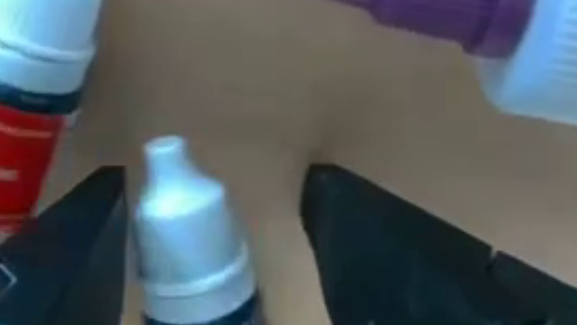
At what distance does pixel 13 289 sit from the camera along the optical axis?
2.54 inches

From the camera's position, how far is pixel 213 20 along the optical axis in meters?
0.099

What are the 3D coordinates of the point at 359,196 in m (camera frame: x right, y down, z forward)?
(0.009, 0.004, 0.097)

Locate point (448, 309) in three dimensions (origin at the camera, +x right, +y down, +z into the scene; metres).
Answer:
(0.016, 0.015, 0.076)

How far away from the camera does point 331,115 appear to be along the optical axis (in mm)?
106

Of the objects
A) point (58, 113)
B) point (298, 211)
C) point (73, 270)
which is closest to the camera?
point (73, 270)

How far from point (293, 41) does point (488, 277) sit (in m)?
0.043

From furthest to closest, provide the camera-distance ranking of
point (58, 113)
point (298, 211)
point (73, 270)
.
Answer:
point (298, 211) → point (58, 113) → point (73, 270)

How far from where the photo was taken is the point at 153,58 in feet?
0.331

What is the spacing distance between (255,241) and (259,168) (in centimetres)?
1.2

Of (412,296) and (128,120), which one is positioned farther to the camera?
(128,120)

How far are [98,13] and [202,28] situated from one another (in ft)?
0.051

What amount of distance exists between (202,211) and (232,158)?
0.051ft

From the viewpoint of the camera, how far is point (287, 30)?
10.1cm

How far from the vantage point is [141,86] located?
102 millimetres

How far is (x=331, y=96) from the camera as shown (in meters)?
0.105

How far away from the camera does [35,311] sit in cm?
6.1

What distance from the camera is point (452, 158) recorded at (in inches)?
4.32

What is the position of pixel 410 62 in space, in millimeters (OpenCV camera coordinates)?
(17, -15, 104)

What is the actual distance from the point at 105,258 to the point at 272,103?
1.46 inches

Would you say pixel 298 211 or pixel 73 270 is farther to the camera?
pixel 298 211

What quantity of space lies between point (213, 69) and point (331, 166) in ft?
0.077

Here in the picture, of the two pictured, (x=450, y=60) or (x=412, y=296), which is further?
(x=450, y=60)
